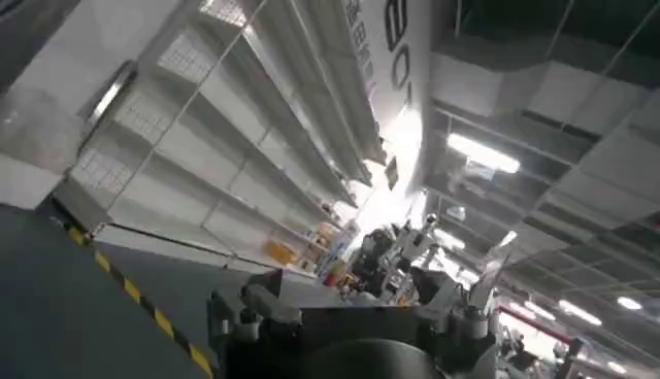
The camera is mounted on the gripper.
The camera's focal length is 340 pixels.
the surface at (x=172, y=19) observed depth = 1.62 meters
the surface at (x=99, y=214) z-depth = 1.43 meters
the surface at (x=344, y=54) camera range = 2.42 meters
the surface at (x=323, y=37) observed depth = 2.34 meters
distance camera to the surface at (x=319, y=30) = 2.29 meters
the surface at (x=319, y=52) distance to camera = 2.52 meters
